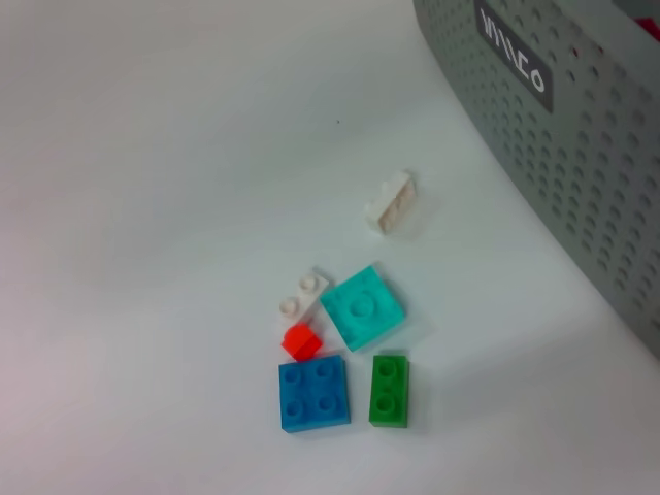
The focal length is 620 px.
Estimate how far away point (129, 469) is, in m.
0.31
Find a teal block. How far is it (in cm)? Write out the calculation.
Location: (362, 305)
Edge pixels: (335, 327), (394, 292)
Size in pixels = √((394 - 335)² + (327 - 292)²) = 69 px
True size ≈ 3.3 cm
Depth = focal length × true size / size in pixels = 620 × 3.3 / 69 = 29.7 cm
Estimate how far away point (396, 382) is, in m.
0.28
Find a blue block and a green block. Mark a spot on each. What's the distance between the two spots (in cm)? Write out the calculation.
Blue block: at (312, 394), depth ≈ 29.3 cm
Green block: at (388, 390), depth ≈ 28.5 cm
Offset in the image plane ≈ 3.5 cm
Depth offset = 29.3 - 28.5 = 0.8 cm
Distance = √(offset in the image plane² + depth offset²) = √(3.5² + 0.8²) = 3.6 cm
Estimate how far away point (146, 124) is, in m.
0.42
